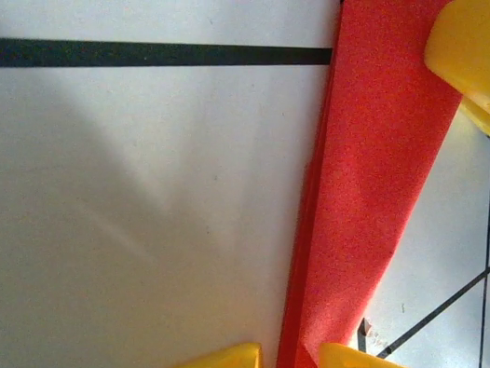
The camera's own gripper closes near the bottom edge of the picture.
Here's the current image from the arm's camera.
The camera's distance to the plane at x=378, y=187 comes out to 4.1 inches.
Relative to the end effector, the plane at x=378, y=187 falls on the right.
